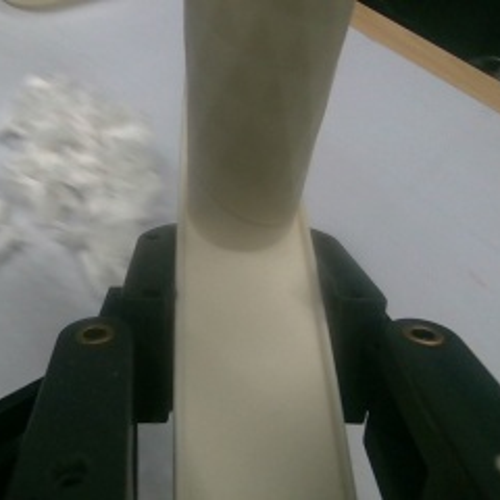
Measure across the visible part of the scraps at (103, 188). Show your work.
Actual size ~ 9.1 cm
Edge pixels: (2, 169), (162, 199)
Size in the image = sqrt((162 - 2)**2 + (199 - 169)**2) = 163 px
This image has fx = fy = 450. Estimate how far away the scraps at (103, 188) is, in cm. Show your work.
Depth = focal length * actual size / size in the image = 450 * 9.1 / 163 = 25.1 cm
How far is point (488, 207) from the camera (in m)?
0.305
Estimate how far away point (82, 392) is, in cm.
6.0
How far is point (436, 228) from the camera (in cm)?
28.5
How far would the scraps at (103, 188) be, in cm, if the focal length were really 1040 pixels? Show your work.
Depth = focal length * actual size / size in the image = 1040 * 9.1 / 163 = 58.1 cm
